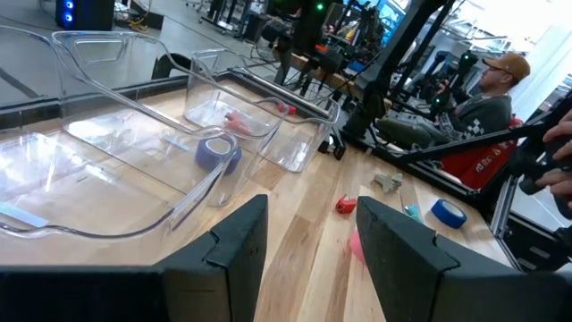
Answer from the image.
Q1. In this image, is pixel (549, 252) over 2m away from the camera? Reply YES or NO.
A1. NO

